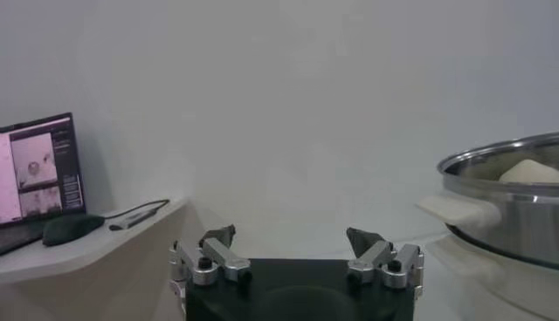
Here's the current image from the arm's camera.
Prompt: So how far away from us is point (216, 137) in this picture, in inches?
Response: Somewhere near 27.7in.

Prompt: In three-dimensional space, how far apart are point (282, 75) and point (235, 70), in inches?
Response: That's roughly 4.5in.

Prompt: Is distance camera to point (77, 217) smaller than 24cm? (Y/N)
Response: N

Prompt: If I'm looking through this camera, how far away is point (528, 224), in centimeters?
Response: Close to 26.0cm.

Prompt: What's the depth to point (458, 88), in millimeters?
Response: About 630mm from the camera.

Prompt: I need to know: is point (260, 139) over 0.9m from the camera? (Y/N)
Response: N

